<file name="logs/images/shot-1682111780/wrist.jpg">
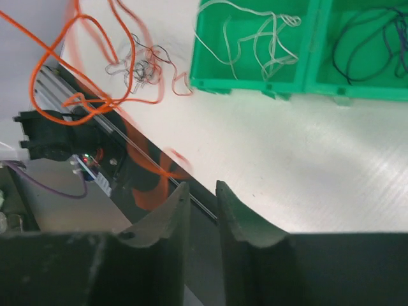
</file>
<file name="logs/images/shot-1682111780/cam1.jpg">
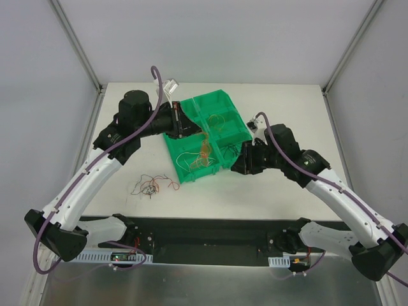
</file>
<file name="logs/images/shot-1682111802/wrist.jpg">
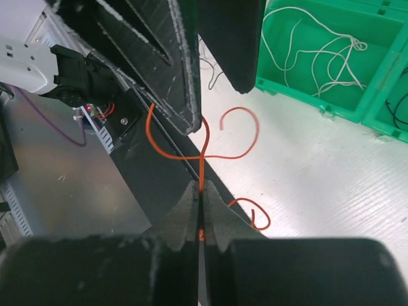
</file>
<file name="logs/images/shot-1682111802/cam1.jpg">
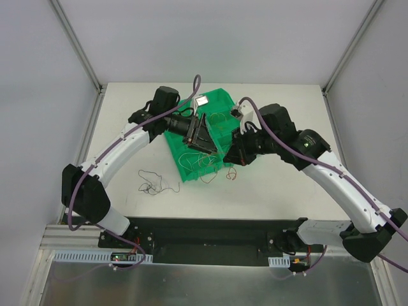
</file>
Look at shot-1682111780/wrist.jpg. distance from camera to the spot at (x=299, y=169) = 33.0 cm.
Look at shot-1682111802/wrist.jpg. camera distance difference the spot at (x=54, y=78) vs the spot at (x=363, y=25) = 8.5 cm.
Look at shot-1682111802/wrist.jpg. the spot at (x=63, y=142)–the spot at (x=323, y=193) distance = 55.8 cm.
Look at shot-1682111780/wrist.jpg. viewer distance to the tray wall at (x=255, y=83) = 28.0 cm.
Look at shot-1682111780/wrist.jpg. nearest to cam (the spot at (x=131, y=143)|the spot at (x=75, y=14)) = The spot at (x=131, y=143).
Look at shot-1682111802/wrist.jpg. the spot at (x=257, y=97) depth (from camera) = 41.8 cm.
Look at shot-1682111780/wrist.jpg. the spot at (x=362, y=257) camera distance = 3.1 cm.
